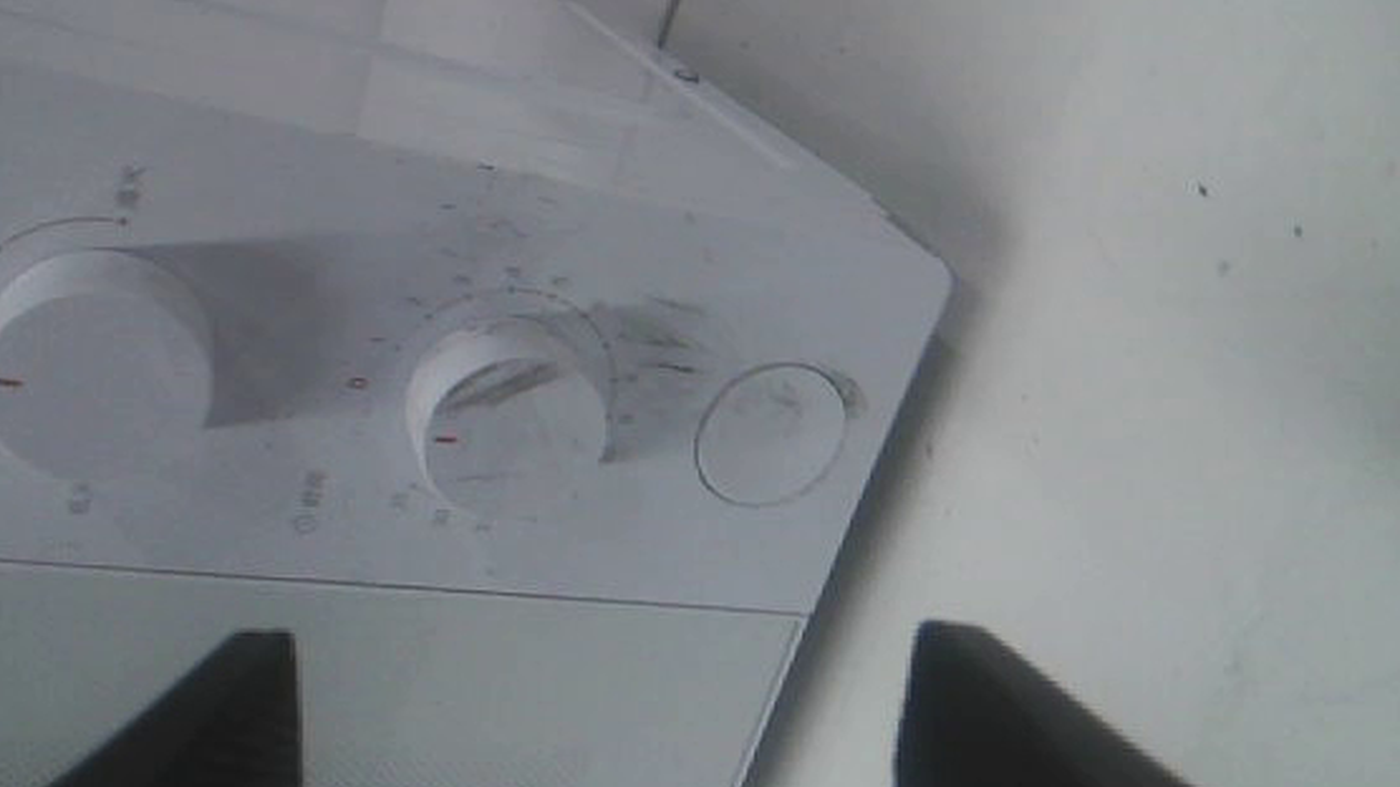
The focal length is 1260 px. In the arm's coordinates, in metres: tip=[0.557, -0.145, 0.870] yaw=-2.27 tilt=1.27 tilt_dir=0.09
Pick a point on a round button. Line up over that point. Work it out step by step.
Round button: at (775, 437)
Where the gripper would land: right of the picture
Error right in the picture ~ -0.107 m
Error up in the picture ~ 0.076 m
Picture right, in the arm's axes = (cos(yaw), sin(yaw)) = (cos(-2.27), sin(-2.27)) = (-0.644, -0.765)
Picture up, in the arm's axes = (-sin(yaw), cos(yaw)) = (0.765, -0.644)
Move = error right * picture right + error up * picture up = -0.107 * (-0.644, -0.765) + 0.076 * (0.765, -0.644) = (0.127, 0.033) m
Target = tip + move = (0.557, -0.145) + (0.127, 0.033) = (0.684, -0.112) m
Distance to move = sqrt(0.127**2 + 0.033**2) = 0.131 m
Lined up already (within 0.02 m)? 0.131 >= 0.02, so no
